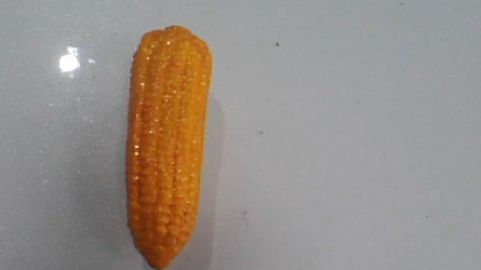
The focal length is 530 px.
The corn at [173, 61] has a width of 0.04 meters.
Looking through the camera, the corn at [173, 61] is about 0.29 meters away.
